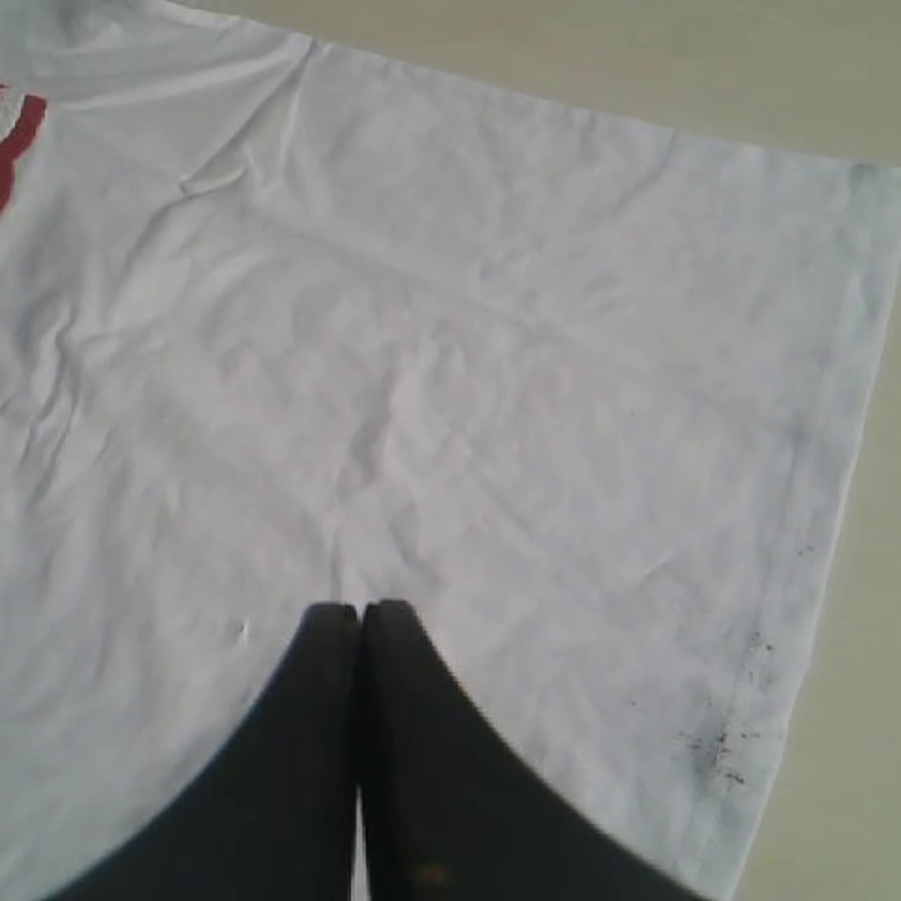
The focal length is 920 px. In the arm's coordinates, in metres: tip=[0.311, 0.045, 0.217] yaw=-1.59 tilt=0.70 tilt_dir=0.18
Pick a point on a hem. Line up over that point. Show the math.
Hem: at (836, 440)
Spot straight below the gripper: (443, 710)
Gap right in the image: about 0.154 m
Gap up in the image: about 0.104 m
Image right, in the arm's axes = (cos(yaw), sin(yaw)) = (cos(-1.59), sin(-1.59)) = (-0.019, -1.000)
Image up, in the arm's axes = (-sin(yaw), cos(yaw)) = (1.000, -0.019)
Move = gap right * image right + gap up * image up = 0.154 * (-0.019, -1.000) + 0.104 * (1.000, -0.019) = (0.101, -0.156) m
Goal = tip + move = (0.311, 0.045) + (0.101, -0.156) = (0.412, -0.111) m
Length of the move = sqrt(0.101^2 + (-0.156)^2) = 0.186 m
Lined up before moving (within 0.02 m)? 0.186 >= 0.02, so no
